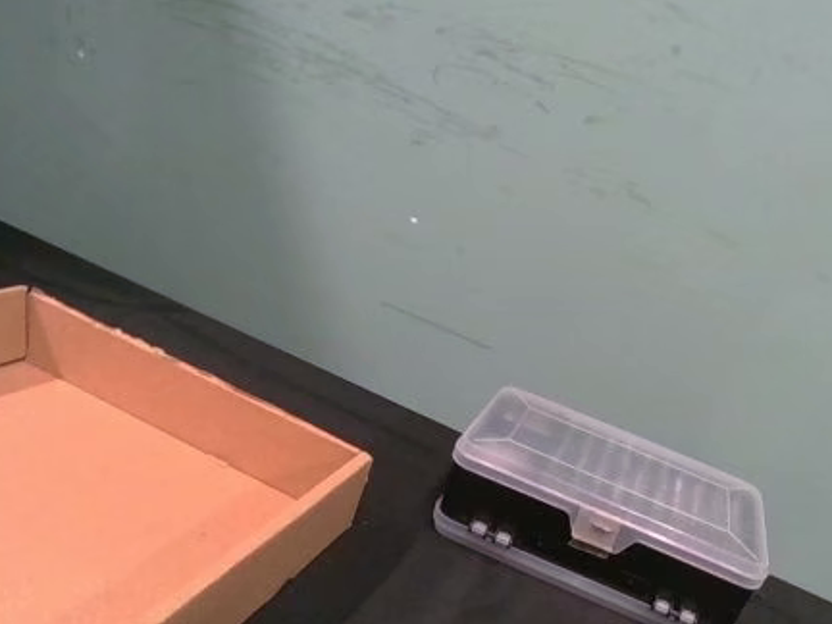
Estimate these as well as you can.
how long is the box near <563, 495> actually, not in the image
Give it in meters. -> 0.150
